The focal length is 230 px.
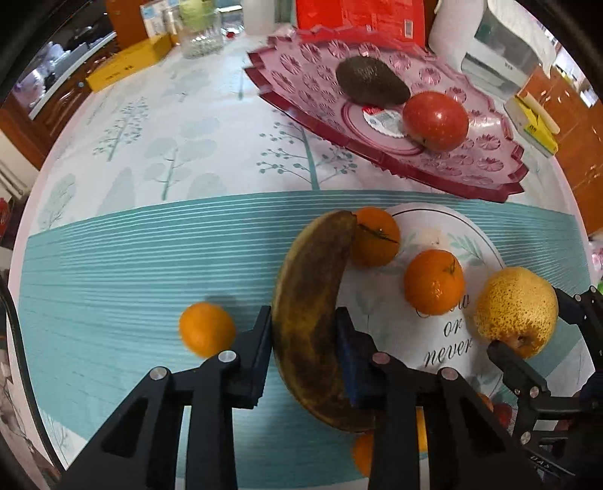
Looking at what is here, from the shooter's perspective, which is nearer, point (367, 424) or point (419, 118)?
point (367, 424)

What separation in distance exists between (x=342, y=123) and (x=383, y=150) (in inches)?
1.90

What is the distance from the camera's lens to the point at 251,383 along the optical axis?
0.069 metres

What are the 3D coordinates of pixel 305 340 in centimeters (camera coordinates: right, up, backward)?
(0.2, -3.8, -10.0)

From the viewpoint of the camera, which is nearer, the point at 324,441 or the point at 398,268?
the point at 324,441

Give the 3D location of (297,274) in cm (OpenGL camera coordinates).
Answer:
(-0.1, -0.9, -10.6)

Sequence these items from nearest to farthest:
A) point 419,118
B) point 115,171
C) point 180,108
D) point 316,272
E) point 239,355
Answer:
1. point 239,355
2. point 316,272
3. point 419,118
4. point 115,171
5. point 180,108

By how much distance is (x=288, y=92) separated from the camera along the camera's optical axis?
0.512 ft

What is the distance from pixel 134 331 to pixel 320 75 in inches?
11.82

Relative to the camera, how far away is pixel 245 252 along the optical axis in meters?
0.157

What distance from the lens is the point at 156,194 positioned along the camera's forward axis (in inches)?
6.67

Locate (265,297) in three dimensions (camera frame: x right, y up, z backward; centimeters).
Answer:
(-2.3, -2.7, -14.9)

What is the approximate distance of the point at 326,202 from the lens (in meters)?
0.172

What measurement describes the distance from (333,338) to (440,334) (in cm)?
10.2

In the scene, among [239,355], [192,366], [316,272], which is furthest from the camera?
[192,366]

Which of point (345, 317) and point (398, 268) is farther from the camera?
point (398, 268)

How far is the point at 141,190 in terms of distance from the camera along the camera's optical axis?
17.0 centimetres

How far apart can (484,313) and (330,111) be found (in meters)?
0.218

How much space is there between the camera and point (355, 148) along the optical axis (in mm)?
105

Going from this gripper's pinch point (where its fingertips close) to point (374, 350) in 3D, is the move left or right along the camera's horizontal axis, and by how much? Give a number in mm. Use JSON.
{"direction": "right", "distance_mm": 31}

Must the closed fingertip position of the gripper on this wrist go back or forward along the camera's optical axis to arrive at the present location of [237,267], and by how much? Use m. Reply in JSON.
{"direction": "forward", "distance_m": 0.023}

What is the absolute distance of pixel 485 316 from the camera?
10.6 cm

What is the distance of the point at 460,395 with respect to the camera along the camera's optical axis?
5.3cm

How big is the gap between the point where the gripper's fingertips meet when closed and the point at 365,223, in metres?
0.067

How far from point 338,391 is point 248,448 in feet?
0.285

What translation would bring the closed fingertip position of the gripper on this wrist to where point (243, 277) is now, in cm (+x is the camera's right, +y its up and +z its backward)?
(-3.8, 2.0, -2.2)

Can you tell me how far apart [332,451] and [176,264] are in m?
0.175
